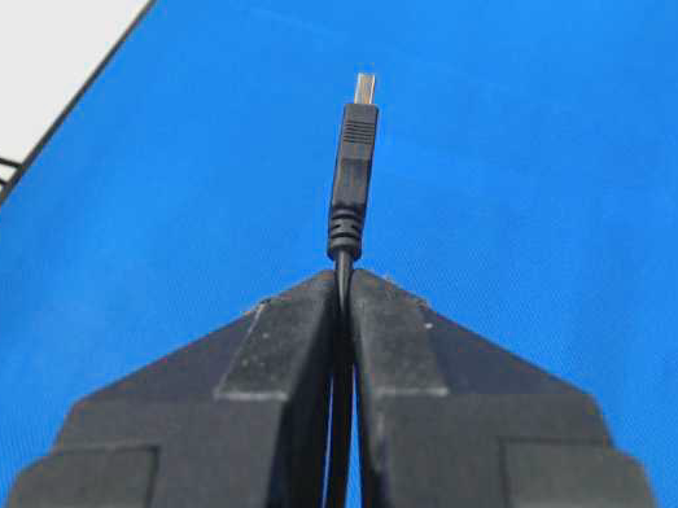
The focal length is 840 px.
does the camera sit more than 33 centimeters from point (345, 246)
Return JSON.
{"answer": false}
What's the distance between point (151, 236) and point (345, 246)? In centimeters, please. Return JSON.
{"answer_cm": 16.3}
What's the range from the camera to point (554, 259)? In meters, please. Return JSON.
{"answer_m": 0.288}
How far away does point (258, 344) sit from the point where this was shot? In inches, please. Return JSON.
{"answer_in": 4.1}
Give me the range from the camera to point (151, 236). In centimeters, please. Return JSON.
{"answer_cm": 30.5}
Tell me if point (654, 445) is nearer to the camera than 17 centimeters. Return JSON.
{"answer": false}
